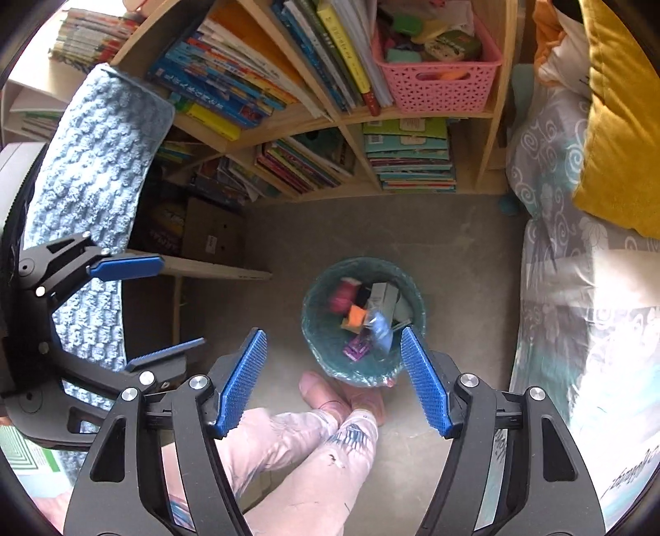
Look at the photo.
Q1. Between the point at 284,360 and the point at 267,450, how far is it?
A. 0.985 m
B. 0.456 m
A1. B. 0.456 m

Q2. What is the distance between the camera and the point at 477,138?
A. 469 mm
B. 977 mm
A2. A. 469 mm

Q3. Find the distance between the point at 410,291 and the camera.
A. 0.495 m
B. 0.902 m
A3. A. 0.495 m

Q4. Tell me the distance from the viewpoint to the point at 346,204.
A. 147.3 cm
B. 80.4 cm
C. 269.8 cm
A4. B. 80.4 cm

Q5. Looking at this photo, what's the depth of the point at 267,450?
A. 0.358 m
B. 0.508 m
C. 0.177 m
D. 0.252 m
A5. A. 0.358 m

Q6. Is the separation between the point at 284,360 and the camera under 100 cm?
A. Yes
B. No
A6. A. Yes

